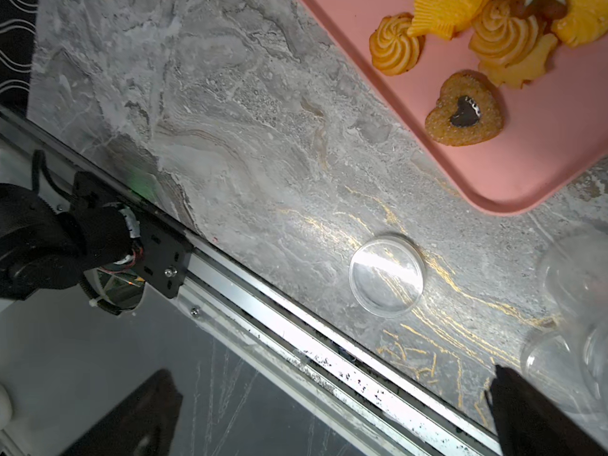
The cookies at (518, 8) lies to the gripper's right.
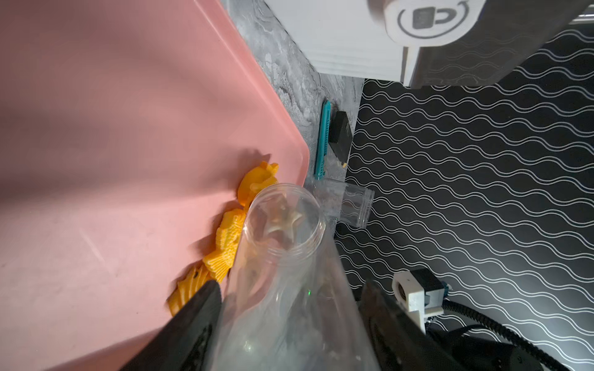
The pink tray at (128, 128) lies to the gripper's left.
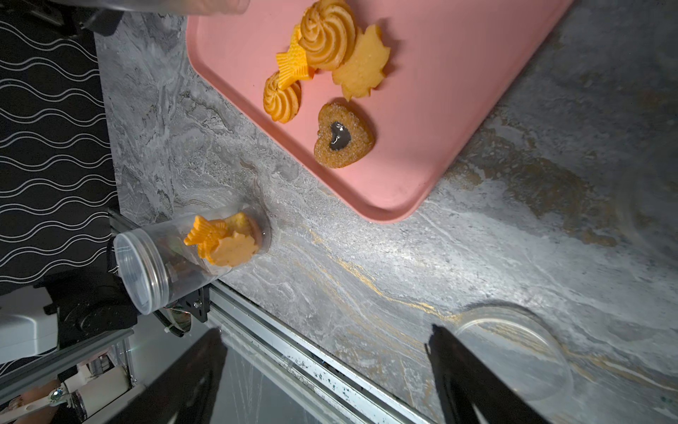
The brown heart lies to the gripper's right.
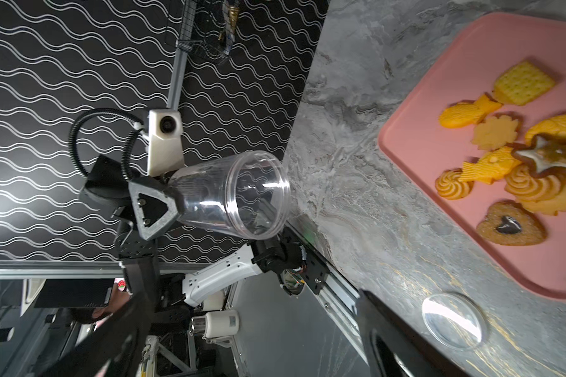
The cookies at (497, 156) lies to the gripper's right.
